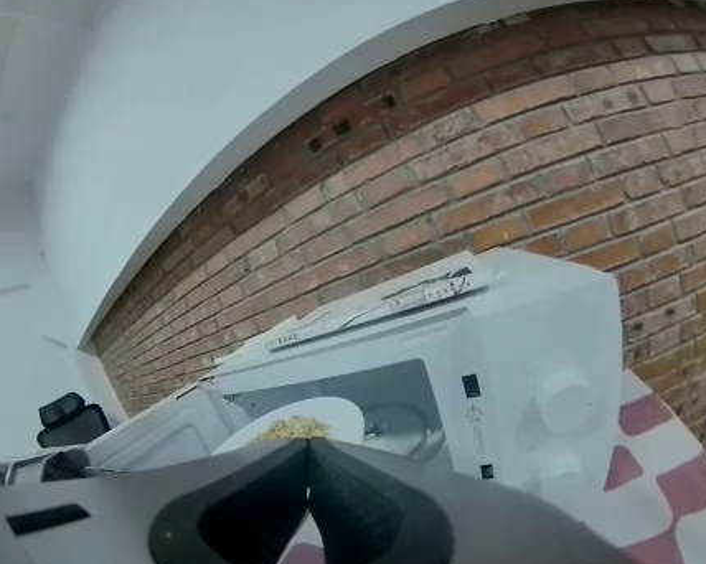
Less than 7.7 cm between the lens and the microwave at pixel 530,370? no
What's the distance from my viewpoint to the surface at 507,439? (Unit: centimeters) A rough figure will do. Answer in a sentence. Seen from the camera, the surface at 507,439 lies at a depth of 15 cm.
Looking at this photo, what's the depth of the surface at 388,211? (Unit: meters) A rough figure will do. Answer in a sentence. Measured from the camera, the surface at 388,211 is 0.54 m away.
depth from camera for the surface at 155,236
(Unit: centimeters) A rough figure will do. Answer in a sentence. The surface at 155,236 is at a depth of 66 cm.
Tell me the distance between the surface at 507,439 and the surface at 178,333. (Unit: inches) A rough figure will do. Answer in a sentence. Measured point to point, the surface at 507,439 and the surface at 178,333 are 43 in apart.
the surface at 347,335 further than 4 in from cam yes
